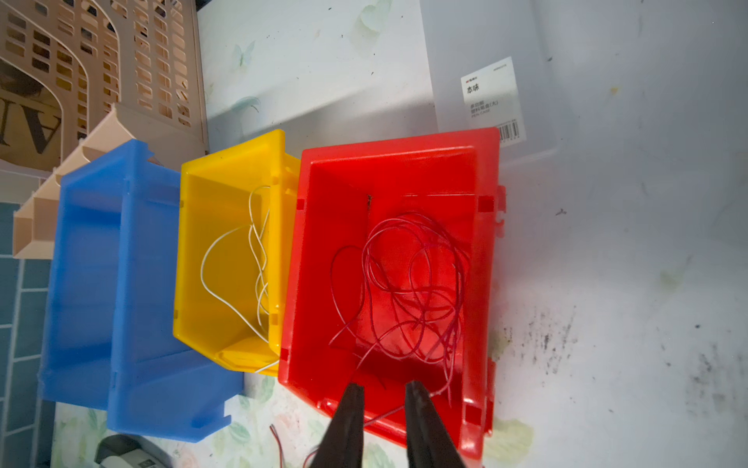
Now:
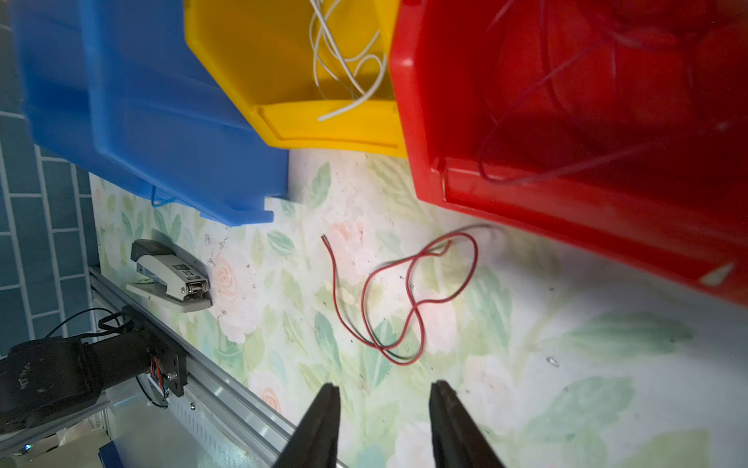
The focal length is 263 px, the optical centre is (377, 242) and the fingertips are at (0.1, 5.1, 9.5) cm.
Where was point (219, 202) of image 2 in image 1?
[186, 426]
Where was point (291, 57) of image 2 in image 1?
[234, 314]
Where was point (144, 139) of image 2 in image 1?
[140, 408]
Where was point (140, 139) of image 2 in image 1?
[138, 410]
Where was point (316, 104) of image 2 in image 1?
[255, 354]
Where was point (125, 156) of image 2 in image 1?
[128, 427]
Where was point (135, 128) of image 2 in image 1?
[136, 405]
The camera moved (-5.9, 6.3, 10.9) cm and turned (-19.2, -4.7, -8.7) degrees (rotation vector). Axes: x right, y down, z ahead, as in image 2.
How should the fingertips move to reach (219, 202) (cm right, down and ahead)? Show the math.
Same point in image 1: (186, 426)
Lens distortion: small, but non-square pixels can throw off triangulation
Estimated depth ≈ 16.3 cm
Right of the camera ≈ -9.8 cm
Down from the camera ≈ -2.3 cm
Offset = (right, down, depth) - fingertips = (-9.8, -2.3, 16.3) - (0.1, 5.1, 9.5) = (-9.9, -7.4, 6.8) cm
Between the fingers? no
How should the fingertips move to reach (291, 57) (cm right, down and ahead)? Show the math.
Same point in image 1: (234, 314)
Lens distortion: small, but non-square pixels can throw off triangulation
Estimated depth ≈ 17.1 cm
Right of the camera ≈ -5.6 cm
Down from the camera ≈ -11.2 cm
Offset = (right, down, depth) - fingertips = (-5.6, -11.2, 17.1) - (0.1, 5.1, 9.5) = (-5.7, -16.3, 7.6) cm
Between the fingers? no
